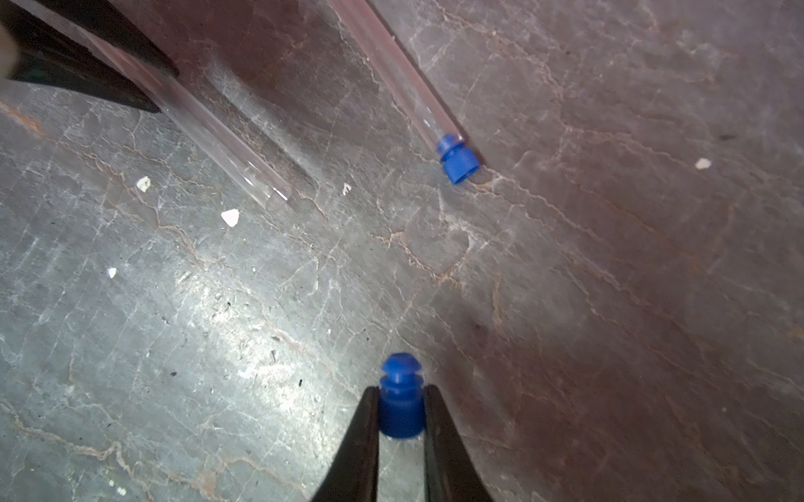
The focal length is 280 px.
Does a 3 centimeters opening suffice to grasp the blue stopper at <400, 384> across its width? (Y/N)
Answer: Y.
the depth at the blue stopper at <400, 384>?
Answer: Roughly 9.0 centimeters.
